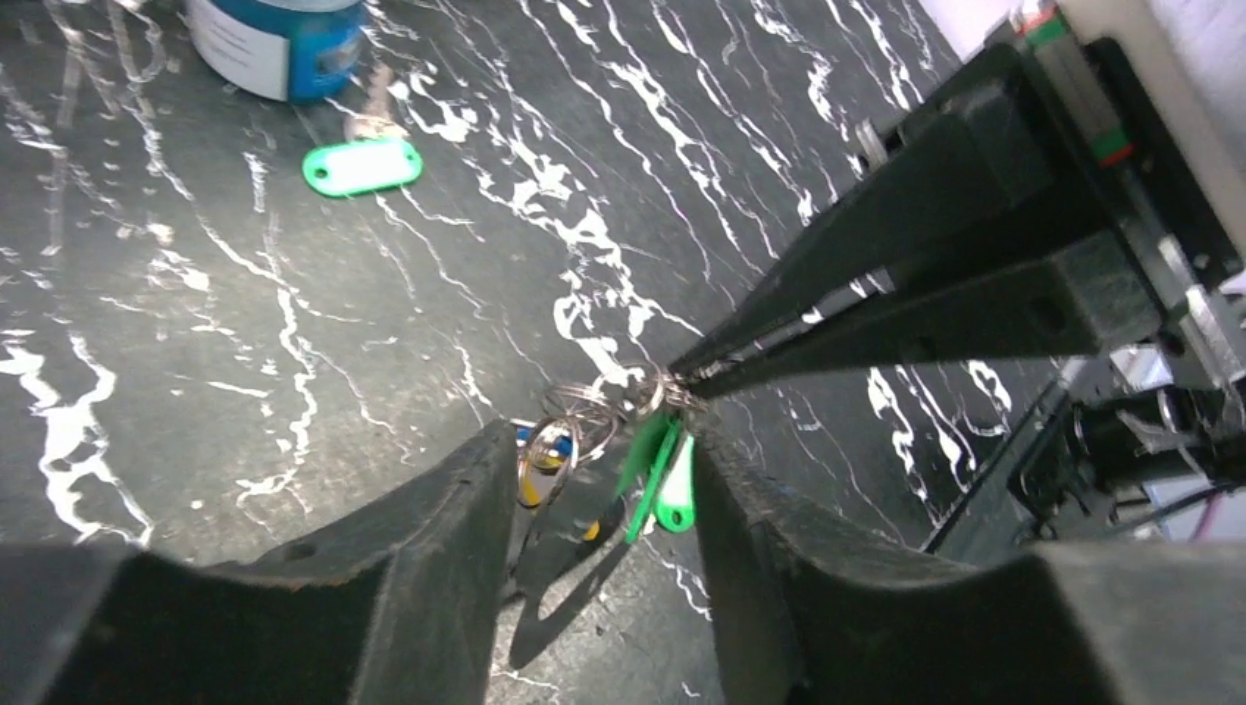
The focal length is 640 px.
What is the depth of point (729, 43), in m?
0.435
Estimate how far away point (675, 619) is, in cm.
26.9
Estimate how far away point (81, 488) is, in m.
0.195
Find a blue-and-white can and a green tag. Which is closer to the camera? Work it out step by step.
Blue-and-white can: at (278, 44), depth: about 24.2 cm
Green tag: at (356, 168), depth: about 27.1 cm
Compare the depths: 24.2 < 27.1
Closer: blue-and-white can
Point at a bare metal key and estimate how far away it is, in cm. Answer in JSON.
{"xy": [369, 125], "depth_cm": 28.5}
